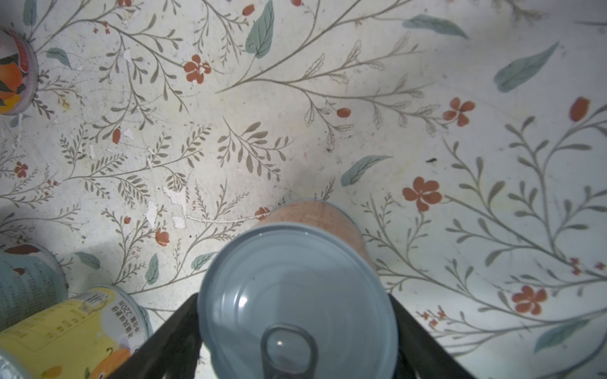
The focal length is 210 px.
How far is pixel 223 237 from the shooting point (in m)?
0.150

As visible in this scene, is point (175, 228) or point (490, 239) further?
point (175, 228)

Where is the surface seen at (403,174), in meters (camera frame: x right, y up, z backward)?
(0.065, 0.006, -0.125)

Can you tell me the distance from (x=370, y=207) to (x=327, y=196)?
0.088 ft

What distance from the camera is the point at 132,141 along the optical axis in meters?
0.159

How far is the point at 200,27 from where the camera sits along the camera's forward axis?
5.64 inches

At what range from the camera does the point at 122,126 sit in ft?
0.524

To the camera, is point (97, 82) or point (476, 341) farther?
point (97, 82)

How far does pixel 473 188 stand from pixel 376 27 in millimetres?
102

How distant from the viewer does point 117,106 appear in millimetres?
159

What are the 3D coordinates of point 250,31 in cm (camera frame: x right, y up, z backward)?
(-2.7, 9.3, -13.7)

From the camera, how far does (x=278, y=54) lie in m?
0.135

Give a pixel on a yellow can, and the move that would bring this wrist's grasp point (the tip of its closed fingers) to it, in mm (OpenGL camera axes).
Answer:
[65, 327], offset (-139, -33, -37)

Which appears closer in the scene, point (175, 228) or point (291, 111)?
point (291, 111)

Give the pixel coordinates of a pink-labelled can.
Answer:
(312, 216)

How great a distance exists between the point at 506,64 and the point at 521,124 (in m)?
0.031

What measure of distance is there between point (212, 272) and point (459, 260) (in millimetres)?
134

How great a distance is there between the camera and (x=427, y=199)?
0.406 ft

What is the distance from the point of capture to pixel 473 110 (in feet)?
0.383
